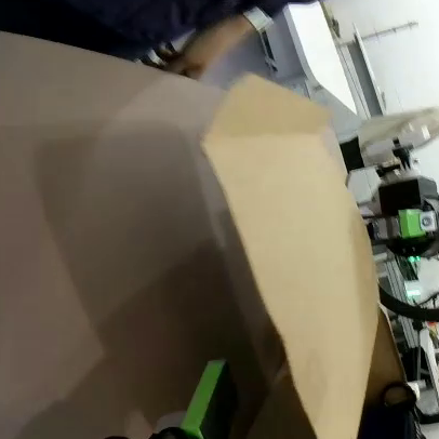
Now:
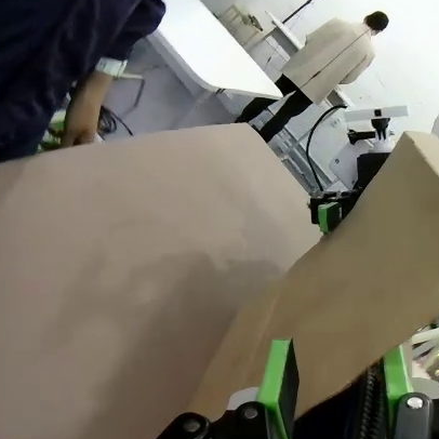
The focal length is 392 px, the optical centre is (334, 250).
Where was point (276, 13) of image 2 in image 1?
[360, 28]
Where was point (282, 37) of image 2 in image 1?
[357, 53]
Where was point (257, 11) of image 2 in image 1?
[342, 17]
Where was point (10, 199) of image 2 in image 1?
[137, 106]
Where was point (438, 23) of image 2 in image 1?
out of view
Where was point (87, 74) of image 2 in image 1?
[230, 11]
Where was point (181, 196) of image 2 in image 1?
hidden
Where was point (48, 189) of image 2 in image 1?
[176, 115]
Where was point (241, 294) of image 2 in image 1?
hidden
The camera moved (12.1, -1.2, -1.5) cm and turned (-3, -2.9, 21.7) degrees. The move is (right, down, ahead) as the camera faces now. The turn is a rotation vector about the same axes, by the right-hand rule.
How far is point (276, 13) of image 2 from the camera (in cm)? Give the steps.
Match in image 1: (360, 28)
Lens distortion: too large to triangulate
Depth ≈ 361.4 cm
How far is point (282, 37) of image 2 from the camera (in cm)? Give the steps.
Match in image 1: (357, 53)
Lens distortion: too large to triangulate
Depth ≈ 298.8 cm
